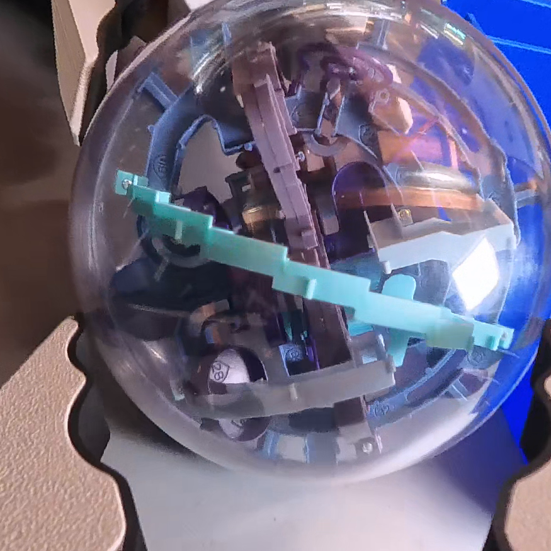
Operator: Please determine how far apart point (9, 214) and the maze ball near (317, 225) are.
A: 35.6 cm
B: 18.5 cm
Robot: B
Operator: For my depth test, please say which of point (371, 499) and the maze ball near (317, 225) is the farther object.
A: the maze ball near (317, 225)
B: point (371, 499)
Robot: B
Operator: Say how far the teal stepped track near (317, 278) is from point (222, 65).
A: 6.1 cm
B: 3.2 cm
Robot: A
